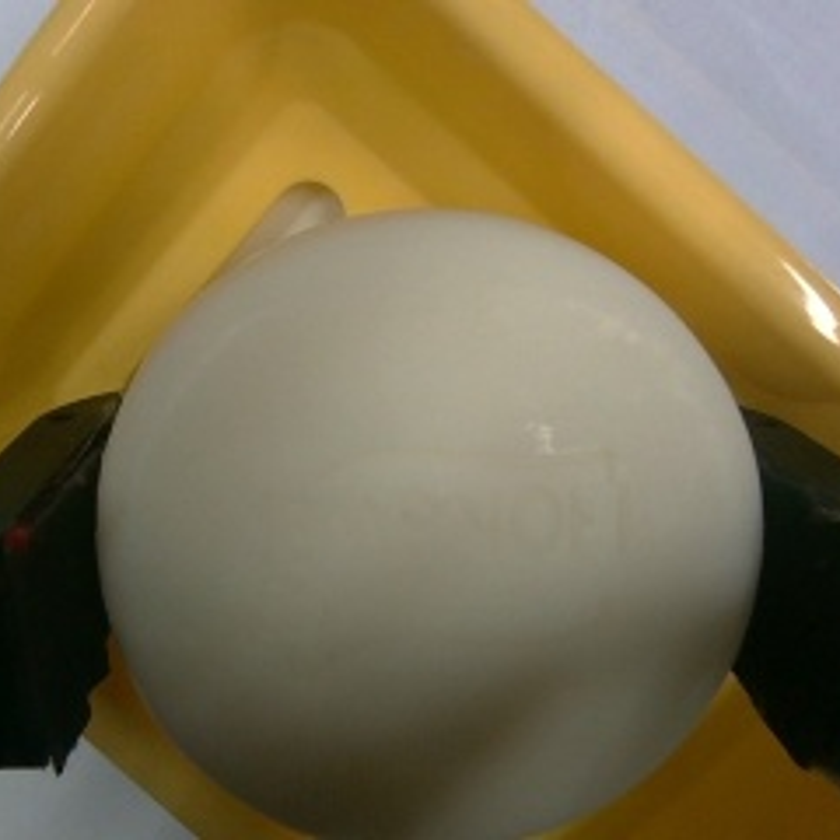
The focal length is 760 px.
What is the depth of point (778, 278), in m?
0.077
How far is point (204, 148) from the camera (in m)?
0.111
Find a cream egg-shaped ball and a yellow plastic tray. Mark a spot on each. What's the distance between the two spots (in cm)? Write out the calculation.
Cream egg-shaped ball: pixel (428, 537), depth ≈ 6.8 cm
Yellow plastic tray: pixel (176, 106), depth ≈ 10.1 cm
Gap across the image ≈ 6.0 cm
Depth gap = 10.1 - 6.8 = 3.3 cm
Distance = √(gap across the image² + depth gap²) = √(6.0² + 3.3²) = 6.8 cm
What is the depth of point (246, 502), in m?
0.071
